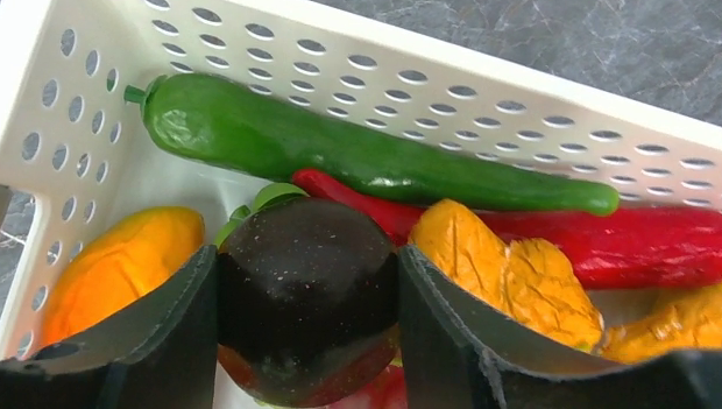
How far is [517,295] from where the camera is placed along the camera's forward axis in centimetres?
17.2

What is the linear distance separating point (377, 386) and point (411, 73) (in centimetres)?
10.1

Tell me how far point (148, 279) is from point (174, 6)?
8.0cm

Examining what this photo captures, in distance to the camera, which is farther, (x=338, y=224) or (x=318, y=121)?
(x=318, y=121)

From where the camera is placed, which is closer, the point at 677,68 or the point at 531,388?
the point at 531,388

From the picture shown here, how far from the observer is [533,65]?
228mm

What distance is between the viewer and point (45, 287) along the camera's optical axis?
148mm

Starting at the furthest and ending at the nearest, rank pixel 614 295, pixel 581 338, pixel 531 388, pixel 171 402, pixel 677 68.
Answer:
pixel 677 68
pixel 614 295
pixel 581 338
pixel 171 402
pixel 531 388

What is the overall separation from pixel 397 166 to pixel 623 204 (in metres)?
0.09

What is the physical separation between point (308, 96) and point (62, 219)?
3.55 inches

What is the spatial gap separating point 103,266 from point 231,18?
0.08m

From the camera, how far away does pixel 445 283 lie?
0.369 feet

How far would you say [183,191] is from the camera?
0.641ft

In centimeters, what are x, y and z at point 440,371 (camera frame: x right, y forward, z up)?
(1.3, 8.7, -2.8)

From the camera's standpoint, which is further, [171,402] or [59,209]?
[59,209]

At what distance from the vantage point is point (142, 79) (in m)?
0.17

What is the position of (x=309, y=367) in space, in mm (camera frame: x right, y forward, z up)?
(-13, 120, -39)

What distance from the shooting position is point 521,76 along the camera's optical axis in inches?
5.30

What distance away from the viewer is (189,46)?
0.514 feet

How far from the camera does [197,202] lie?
196 mm

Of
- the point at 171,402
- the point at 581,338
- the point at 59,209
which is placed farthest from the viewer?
the point at 581,338

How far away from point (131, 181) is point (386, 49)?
117 millimetres

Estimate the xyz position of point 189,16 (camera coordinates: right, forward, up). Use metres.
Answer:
(-0.048, 0.136, 0.053)
